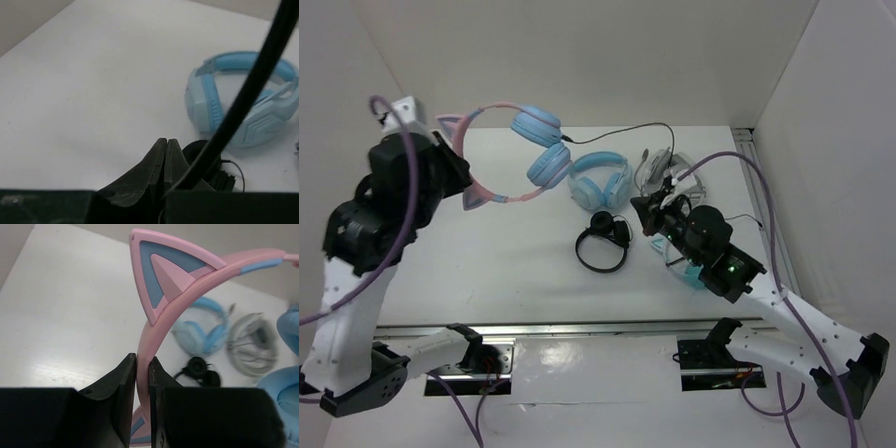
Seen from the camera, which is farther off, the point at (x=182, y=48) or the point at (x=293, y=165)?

point at (x=182, y=48)

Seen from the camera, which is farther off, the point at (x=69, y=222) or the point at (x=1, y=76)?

point at (x=1, y=76)

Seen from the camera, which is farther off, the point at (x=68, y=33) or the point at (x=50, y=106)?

point at (x=68, y=33)

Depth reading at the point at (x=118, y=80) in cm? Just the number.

61.1

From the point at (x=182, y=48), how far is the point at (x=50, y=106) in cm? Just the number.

32.6

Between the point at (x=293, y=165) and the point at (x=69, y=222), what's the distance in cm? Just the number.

45.8

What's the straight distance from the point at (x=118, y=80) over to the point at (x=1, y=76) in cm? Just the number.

31.2

